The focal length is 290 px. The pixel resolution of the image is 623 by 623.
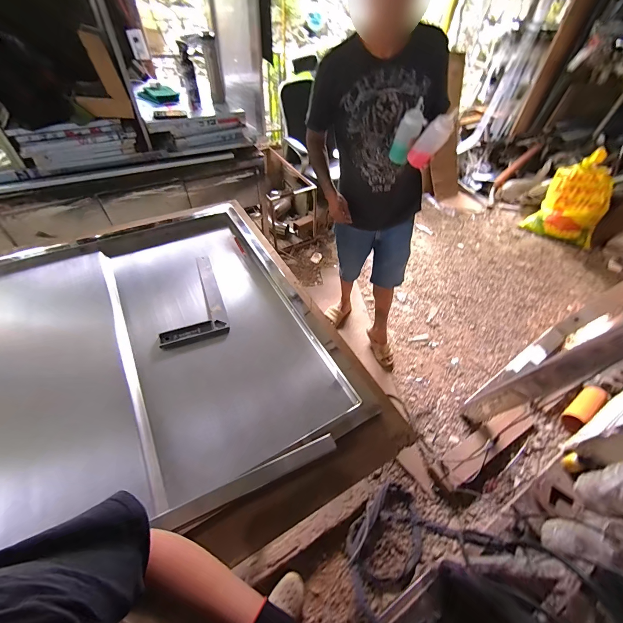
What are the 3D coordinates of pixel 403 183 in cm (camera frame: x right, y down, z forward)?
(37.3, -51.5, 118.1)

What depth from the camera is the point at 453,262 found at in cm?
249.7

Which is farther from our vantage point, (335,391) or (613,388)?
(613,388)

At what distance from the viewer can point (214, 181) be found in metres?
1.596

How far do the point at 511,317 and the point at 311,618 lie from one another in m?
2.094

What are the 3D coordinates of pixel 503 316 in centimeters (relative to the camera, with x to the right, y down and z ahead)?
(139.9, 3.6, 213.7)

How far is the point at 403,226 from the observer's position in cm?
133.1

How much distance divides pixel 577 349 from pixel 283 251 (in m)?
1.808

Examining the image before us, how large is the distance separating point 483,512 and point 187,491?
1322mm

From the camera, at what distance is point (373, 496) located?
1285mm

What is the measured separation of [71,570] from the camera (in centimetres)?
22.8

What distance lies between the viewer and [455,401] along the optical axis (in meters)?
1.652

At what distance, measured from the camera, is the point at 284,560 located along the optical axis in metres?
1.109

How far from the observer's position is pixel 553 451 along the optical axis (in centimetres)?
147.3

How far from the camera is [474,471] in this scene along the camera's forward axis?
134.1 cm

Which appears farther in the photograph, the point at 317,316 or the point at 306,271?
the point at 306,271

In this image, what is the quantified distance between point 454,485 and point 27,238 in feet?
7.156

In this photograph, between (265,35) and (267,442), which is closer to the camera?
(267,442)

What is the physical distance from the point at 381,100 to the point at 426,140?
0.737 ft

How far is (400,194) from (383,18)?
539 millimetres

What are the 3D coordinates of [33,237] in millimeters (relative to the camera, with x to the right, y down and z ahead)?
(-1248, -331, 1315)

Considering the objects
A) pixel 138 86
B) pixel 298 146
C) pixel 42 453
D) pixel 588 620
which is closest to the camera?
pixel 588 620

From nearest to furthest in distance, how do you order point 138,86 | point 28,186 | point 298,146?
point 28,186 < point 138,86 < point 298,146
